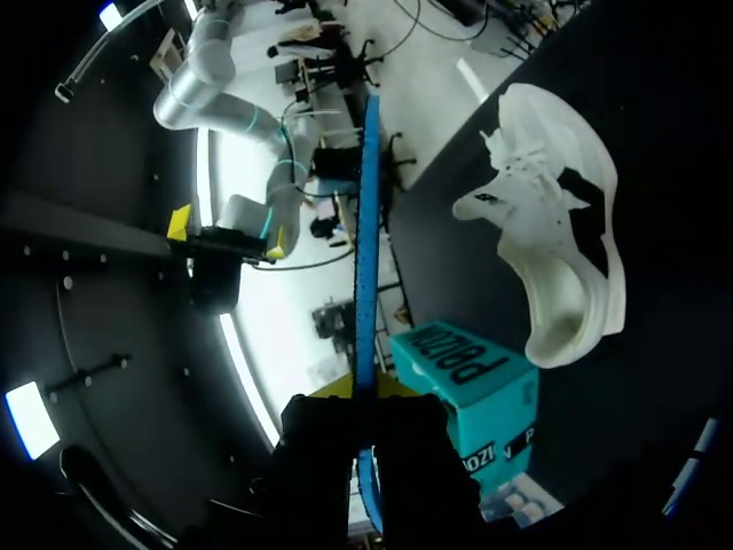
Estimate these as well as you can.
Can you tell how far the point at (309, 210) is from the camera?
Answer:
The camera sees the point at (309, 210) at a depth of 3.150 m.
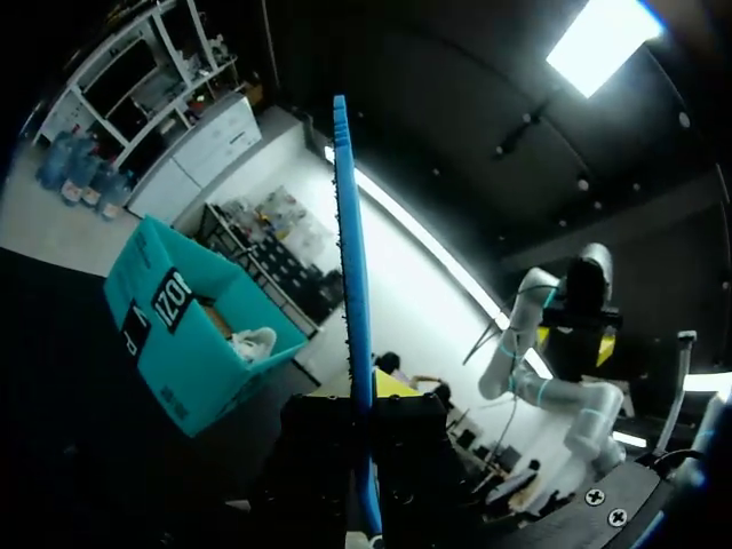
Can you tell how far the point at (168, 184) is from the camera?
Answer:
The camera sees the point at (168, 184) at a depth of 1.962 m.
